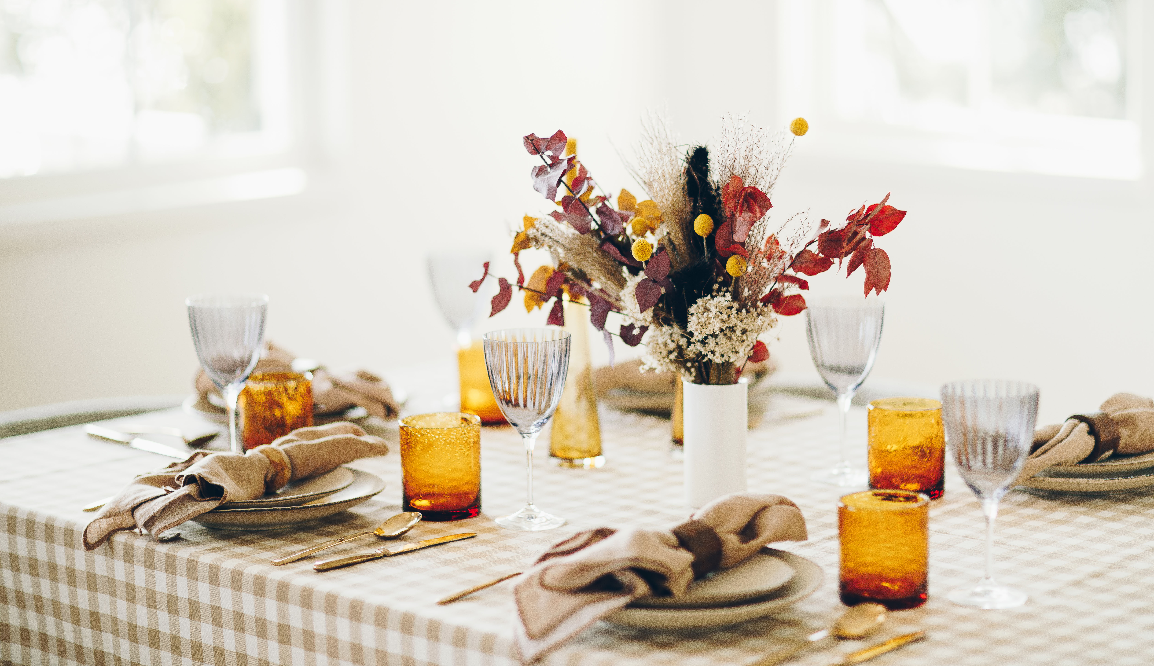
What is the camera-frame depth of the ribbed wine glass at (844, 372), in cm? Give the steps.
Opposite edges: (845, 298), (845, 486)
True size across the line of sight ~ 19.7 cm
Apparent size = 486 - 298 = 188 px
Focal length ~ 2410 px
Depth = focal length * true size / apparent size = 2410 * 19.7 / 188 = 252.5 cm
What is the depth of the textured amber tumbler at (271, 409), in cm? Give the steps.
Opposite edges: (268, 368), (268, 443)
True size across the line of sight ~ 8.3 cm
Apparent size = 443 - 368 = 75 px
Depth = focal length * true size / apparent size = 2410 * 8.3 / 75 = 266.7 cm
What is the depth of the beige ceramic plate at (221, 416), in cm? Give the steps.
Opposite edges: (182, 404), (366, 417)
True size across the line of sight ~ 21.9 cm
Apparent size = sqrt((366 - 182)**2 + (417 - 404)**2) = 184 px
Depth = focal length * true size / apparent size = 2410 * 21.9 / 184 = 286.8 cm
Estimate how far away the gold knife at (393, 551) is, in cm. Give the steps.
Opposite edges: (313, 568), (473, 532)
True size across the line of sight ~ 15.4 cm
Apparent size = sqrt((473 - 313)**2 + (568 - 532)**2) = 164 px
Depth = focal length * true size / apparent size = 2410 * 15.4 / 164 = 226.3 cm
